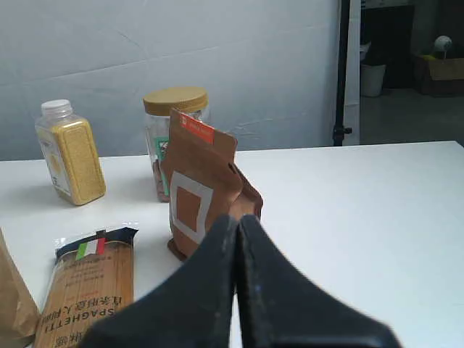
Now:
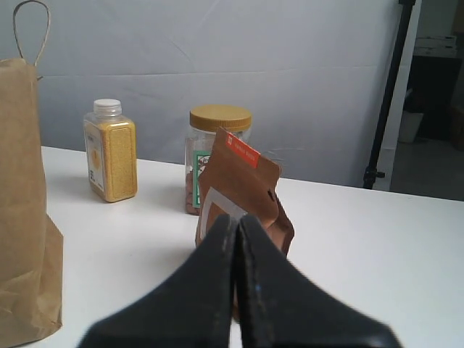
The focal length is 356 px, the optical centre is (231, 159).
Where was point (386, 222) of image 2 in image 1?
[356, 175]
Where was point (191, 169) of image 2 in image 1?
[156, 157]
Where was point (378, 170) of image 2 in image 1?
[345, 127]
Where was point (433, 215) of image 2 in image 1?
[400, 160]
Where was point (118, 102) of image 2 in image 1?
[67, 102]
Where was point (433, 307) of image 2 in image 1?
[408, 247]
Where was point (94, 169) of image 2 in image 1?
[56, 175]
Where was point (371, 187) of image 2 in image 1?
[341, 144]
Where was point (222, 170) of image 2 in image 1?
[181, 152]
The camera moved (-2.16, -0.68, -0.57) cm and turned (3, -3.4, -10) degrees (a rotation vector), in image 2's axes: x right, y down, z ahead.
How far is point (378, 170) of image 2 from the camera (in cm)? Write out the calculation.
Same point in image 1: (345, 127)
Lens distortion: small
With the camera's turn undone = (345, 127) rotated by (-3, 3.4, 10) degrees = (371, 168)
Disparity in x = 371 - 378 = -7 px, too small to triangulate
Estimated depth ≈ 100.4 cm
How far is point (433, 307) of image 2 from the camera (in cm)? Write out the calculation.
Same point in image 1: (408, 247)
Lens distortion: small
With the camera's turn undone = (408, 247) rotated by (-3, 3.4, 10) degrees = (418, 303)
Disparity in x = 418 - 433 = -15 px
Pixels from centre = 418 - 231 = 187 px
Depth = (focal length · move right - pixels from centre · move ahead) / disparity = (356 · (-2.16) - 187 · (-0.57)) / (-15) = (-768.96 - (-106.59)) / (-15) = -662.37 / (-15) = 44.2 cm
